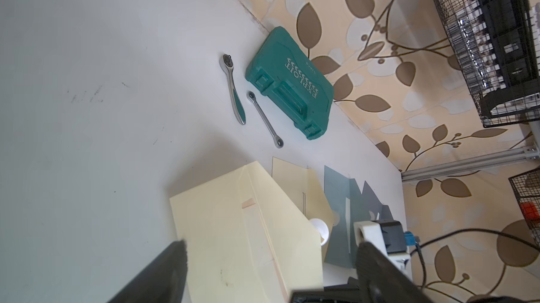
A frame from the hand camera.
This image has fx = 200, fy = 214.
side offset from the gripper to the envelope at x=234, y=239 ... left: 0.046 m
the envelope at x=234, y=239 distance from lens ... 0.245 m
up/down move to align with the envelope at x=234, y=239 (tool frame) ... down: 0.125 m
